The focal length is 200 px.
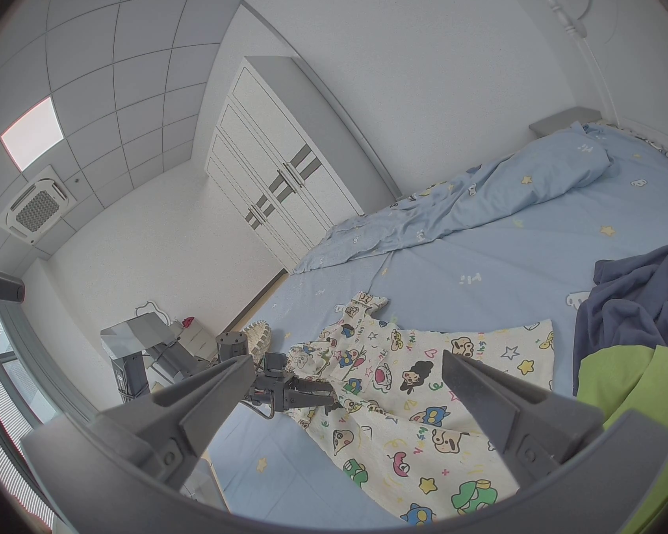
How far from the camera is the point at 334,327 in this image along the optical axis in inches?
22.92

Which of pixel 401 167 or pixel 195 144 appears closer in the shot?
pixel 401 167

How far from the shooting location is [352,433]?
0.944 feet

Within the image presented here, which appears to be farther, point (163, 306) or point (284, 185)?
point (163, 306)

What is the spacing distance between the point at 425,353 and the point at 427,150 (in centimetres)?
153.5

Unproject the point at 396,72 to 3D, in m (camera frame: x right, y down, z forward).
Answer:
(0.423, -1.351, 1.023)

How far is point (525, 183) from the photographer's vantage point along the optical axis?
1.305ft

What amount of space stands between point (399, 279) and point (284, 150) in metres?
1.37

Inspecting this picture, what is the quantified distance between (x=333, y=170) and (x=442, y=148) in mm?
837

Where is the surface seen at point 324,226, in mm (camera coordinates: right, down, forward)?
(-82, -356, 1755)

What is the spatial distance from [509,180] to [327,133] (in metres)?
1.30

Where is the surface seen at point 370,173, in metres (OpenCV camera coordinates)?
(0.298, -0.770, 1.571)

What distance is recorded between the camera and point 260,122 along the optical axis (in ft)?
4.34

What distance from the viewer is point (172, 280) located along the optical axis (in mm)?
2772

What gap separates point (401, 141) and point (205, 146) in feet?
10.18

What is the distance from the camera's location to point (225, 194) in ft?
7.51

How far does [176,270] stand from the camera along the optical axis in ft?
9.27

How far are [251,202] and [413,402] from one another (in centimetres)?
227.6

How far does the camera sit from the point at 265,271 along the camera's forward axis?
12.180ft

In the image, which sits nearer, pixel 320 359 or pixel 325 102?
pixel 320 359

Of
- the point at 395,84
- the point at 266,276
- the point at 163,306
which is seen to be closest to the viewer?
the point at 395,84

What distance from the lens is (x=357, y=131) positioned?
1483 mm

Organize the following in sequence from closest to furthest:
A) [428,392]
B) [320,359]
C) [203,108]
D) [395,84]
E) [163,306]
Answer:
[428,392] → [320,359] → [395,84] → [203,108] → [163,306]
